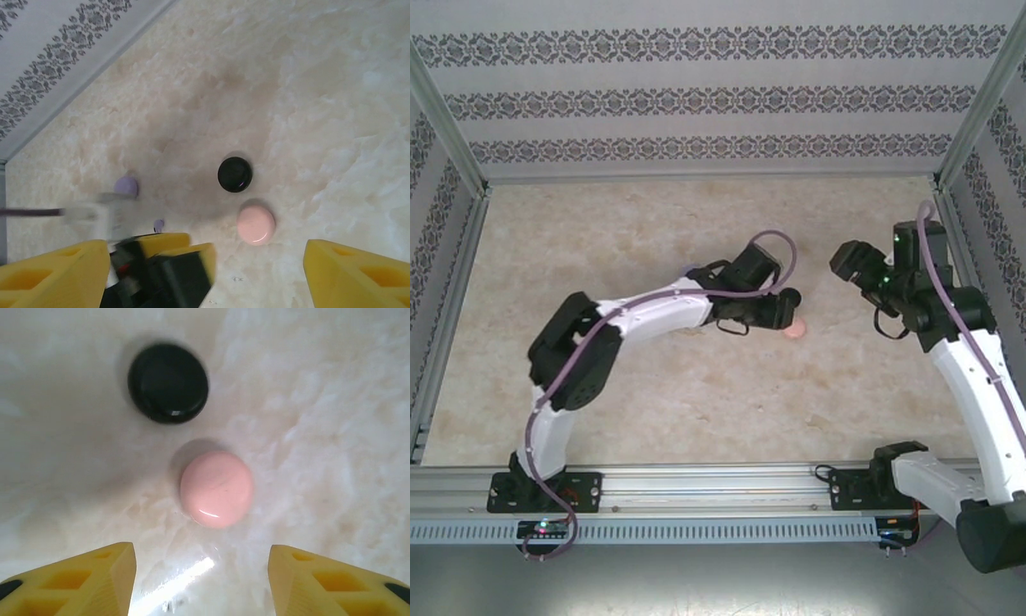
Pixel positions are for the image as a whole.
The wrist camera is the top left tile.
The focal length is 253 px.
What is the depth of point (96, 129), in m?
0.556
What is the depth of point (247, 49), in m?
0.382
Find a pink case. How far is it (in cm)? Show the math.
Position in the image: (256, 224)
Edge pixels: (253, 204), (259, 244)
Span in pixels = √((259 - 253)² + (244 - 204)²) = 40 px
Real span ≈ 5.0 cm
Depth = focal length · real span / span in pixels = 253 · 5.0 / 40 = 31.6 cm
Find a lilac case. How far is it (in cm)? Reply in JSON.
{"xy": [126, 186], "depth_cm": 44.8}
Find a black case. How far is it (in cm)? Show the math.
Position in the image: (234, 174)
Edge pixels: (226, 191), (242, 159)
Span in pixels = √((242 - 226)² + (191 - 159)²) = 36 px
Real span ≈ 4.9 cm
Depth = focal length · real span / span in pixels = 253 · 4.9 / 36 = 34.4 cm
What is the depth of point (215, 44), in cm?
41.6
